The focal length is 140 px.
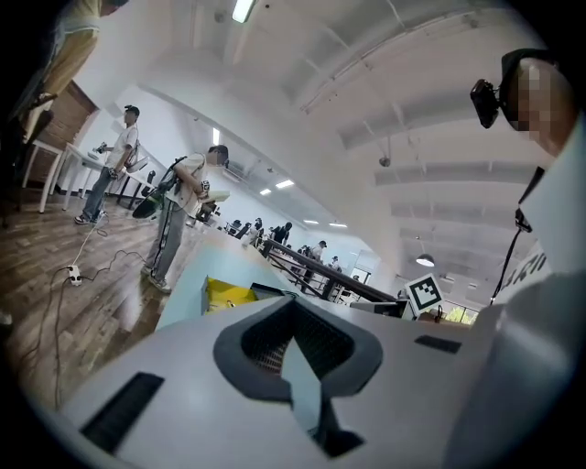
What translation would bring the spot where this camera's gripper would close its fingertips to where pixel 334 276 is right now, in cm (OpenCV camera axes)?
(31.7, 28.7, 91.6)

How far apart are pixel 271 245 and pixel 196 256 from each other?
60.98 inches

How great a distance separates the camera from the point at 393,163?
8.481 feet

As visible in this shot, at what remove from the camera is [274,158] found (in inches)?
83.23

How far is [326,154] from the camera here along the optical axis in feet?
8.51

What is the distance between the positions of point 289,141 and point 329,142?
3.131ft

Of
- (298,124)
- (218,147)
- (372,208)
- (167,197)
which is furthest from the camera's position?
(372,208)

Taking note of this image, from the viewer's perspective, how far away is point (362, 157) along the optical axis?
9.561ft

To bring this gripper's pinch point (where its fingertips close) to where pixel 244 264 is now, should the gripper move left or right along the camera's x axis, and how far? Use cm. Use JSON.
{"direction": "left", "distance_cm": 39.4}

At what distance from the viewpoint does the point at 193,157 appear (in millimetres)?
1106

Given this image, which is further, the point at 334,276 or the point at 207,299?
the point at 334,276

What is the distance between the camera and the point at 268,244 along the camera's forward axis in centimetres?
226.8

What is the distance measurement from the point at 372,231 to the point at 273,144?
3559mm

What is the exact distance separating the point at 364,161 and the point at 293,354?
12.765 feet

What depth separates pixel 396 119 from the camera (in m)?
1.63

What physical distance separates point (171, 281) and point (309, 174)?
9.085ft

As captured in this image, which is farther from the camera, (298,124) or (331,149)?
(331,149)

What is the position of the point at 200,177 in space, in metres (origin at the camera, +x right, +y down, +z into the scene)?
(-0.951, -0.575, 1.221)

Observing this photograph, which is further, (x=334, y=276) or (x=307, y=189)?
(x=307, y=189)

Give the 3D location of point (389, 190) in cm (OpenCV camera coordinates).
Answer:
(285.0, -123.2, 350.2)

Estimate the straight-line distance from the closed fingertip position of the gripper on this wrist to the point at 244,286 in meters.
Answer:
0.64

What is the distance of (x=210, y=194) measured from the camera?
128.9cm

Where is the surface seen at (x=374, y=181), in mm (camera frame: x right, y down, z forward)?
(2324, -1460, 3500)

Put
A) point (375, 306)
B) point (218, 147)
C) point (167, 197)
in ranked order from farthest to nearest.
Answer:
point (218, 147)
point (167, 197)
point (375, 306)

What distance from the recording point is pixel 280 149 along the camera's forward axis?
7.022ft

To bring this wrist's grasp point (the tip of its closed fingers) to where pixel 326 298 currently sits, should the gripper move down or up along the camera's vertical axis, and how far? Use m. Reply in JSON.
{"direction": "down", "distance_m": 0.473}

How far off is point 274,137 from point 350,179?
198.3 centimetres
